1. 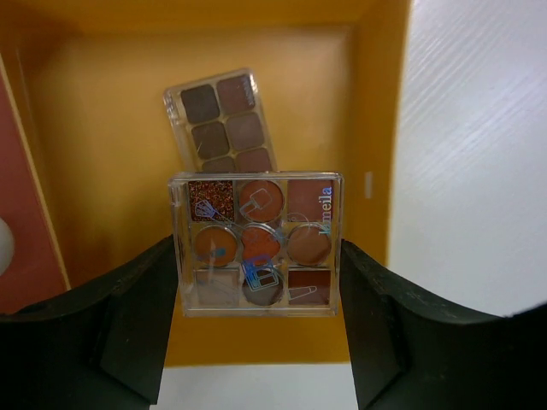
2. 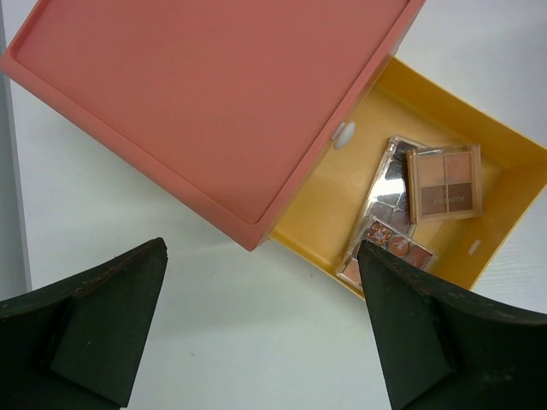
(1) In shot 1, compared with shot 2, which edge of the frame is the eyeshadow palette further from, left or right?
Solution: right
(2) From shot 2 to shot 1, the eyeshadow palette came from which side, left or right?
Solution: right
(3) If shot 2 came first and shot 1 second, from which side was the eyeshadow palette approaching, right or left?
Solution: right
